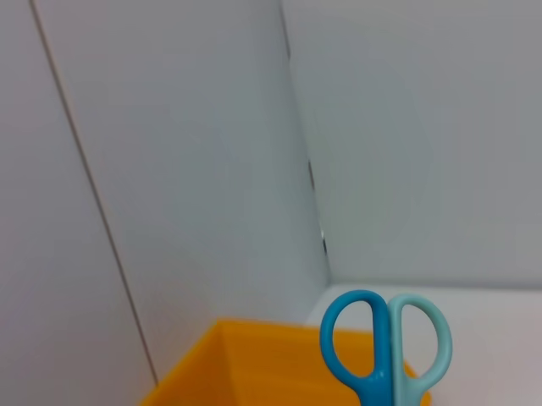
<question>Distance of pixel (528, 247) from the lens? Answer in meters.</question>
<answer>0.689m.</answer>
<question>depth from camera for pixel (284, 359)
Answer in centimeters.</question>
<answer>51.5cm.</answer>
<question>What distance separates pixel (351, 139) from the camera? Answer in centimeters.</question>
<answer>73.8cm.</answer>
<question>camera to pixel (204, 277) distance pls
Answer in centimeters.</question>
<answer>53.9cm.</answer>
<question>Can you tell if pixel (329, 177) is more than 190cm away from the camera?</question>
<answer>No.</answer>
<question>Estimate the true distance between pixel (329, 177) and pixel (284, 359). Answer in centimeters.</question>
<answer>33.7cm.</answer>
